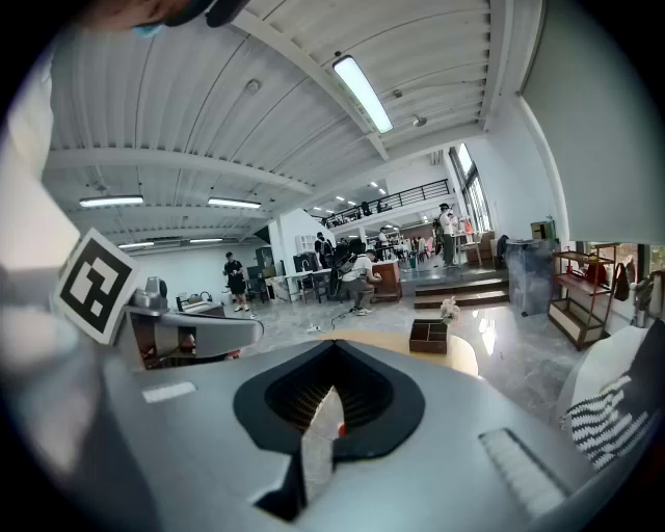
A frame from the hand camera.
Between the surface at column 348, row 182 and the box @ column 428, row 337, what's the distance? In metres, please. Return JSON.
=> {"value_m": 3.2}
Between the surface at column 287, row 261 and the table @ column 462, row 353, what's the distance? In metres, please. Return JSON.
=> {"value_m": 4.5}
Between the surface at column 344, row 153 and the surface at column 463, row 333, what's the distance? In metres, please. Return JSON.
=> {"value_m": 3.1}
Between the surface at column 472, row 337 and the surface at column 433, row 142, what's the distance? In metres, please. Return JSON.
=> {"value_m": 2.8}
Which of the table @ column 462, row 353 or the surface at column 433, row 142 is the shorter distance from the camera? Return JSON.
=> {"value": "table @ column 462, row 353"}
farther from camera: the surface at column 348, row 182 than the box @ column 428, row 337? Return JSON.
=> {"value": true}
